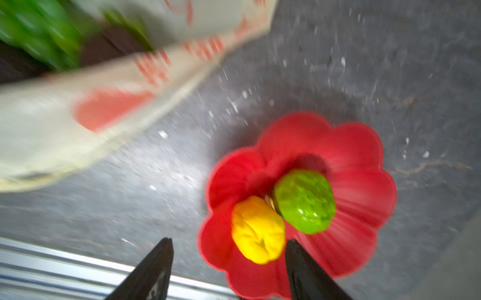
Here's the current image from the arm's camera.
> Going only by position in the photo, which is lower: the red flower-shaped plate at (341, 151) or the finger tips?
the finger tips
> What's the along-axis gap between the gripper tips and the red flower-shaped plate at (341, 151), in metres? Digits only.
0.132
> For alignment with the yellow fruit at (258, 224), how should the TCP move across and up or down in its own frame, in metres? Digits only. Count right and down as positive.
(0.034, 0.070)
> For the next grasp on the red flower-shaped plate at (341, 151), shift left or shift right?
right
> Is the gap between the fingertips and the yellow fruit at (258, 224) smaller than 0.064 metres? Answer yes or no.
no
